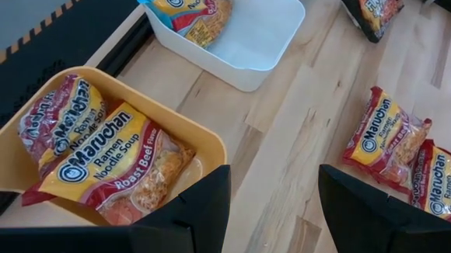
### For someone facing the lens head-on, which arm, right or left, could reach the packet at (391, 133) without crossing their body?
left

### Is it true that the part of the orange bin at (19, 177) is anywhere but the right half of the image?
yes

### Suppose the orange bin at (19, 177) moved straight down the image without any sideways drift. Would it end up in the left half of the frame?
yes

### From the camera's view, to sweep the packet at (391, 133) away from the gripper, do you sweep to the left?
no

